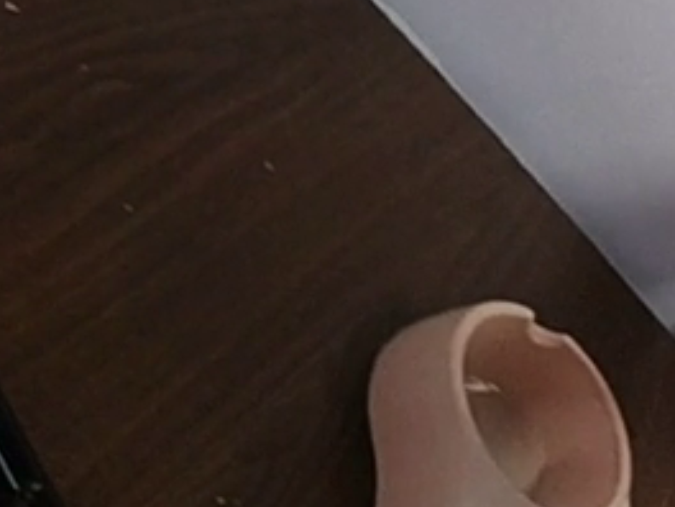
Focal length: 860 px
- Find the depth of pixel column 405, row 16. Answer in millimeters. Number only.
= 751
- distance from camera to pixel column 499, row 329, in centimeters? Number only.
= 46.9
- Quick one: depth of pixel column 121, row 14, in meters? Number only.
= 0.488
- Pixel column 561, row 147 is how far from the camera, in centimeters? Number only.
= 73.5
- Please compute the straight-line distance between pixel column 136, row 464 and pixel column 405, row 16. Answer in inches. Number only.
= 20.8
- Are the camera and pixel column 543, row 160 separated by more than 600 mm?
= Yes.
